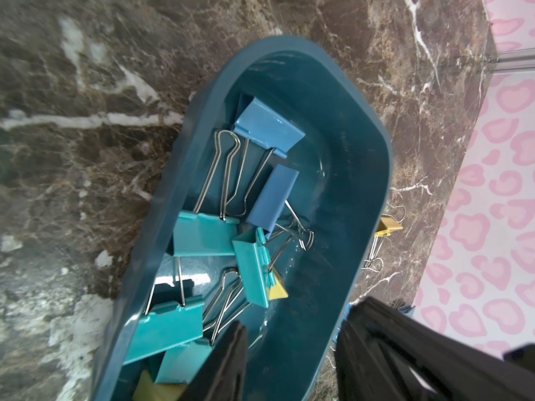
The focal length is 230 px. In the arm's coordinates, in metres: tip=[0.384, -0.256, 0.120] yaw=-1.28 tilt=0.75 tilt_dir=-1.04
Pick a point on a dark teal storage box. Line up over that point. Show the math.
Dark teal storage box: pixel (283, 71)
Going straight down, the gripper lands at: (208, 255)
Offset right in the image ≈ 0.042 m
Offset up in the image ≈ 0.101 m
Image right, in the arm's axes = (cos(yaw), sin(yaw)) = (cos(-1.28), sin(-1.28)) = (0.287, -0.958)
Image up, in the arm's axes = (-sin(yaw), cos(yaw)) = (0.958, 0.287)
Move = offset right · image right + offset up · image up = 0.042 · (0.287, -0.958) + 0.101 · (0.958, 0.287) = (0.109, -0.011) m
Target = tip + move = (0.384, -0.256) + (0.109, -0.011) = (0.493, -0.267) m
Distance to move = √(0.109² + (-0.011)²) = 0.110 m
Lined up before the move (within 0.02 m)? 0.110 ≥ 0.02, so no
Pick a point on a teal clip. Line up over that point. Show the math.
Teal clip: pixel (171, 325)
Going straight down, the gripper lands at: (208, 255)
Offset right in the image ≈ -0.026 m
Offset up in the image ≈ -0.042 m
Image right, in the arm's axes = (cos(yaw), sin(yaw)) = (cos(-1.28), sin(-1.28)) = (0.287, -0.958)
Image up, in the arm's axes = (-sin(yaw), cos(yaw)) = (0.958, 0.287)
Move = offset right · image right + offset up · image up = -0.026 · (0.287, -0.958) + (-0.042) · (0.958, 0.287) = (-0.048, 0.013) m
Target = tip + move = (0.384, -0.256) + (-0.048, 0.013) = (0.336, -0.243) m
Distance to move = √((-0.048)² + 0.013²) = 0.050 m
Lined up before the move (within 0.02 m)? 0.050 ≥ 0.02, so no
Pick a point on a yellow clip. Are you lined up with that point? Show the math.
Yellow clip: pixel (388, 226)
Going straight down, the gripper lands at: (208, 255)
Offset right in the image ≈ 0.248 m
Offset up in the image ≈ -0.052 m, after correcting for the viewing angle (in raw pixels, the point is above the landing spot)
Image right, in the arm's axes = (cos(yaw), sin(yaw)) = (cos(-1.28), sin(-1.28)) = (0.287, -0.958)
Image up, in the arm's axes = (-sin(yaw), cos(yaw)) = (0.958, 0.287)
Move = offset right · image right + offset up · image up = 0.248 · (0.287, -0.958) + (-0.052) · (0.958, 0.287) = (0.021, -0.253) m
Target = tip + move = (0.384, -0.256) + (0.021, -0.253) = (0.405, -0.509) m
Distance to move = √(0.021² + (-0.253)²) = 0.254 m
Lined up (within 0.02 m)? 0.254 ≥ 0.02, so no
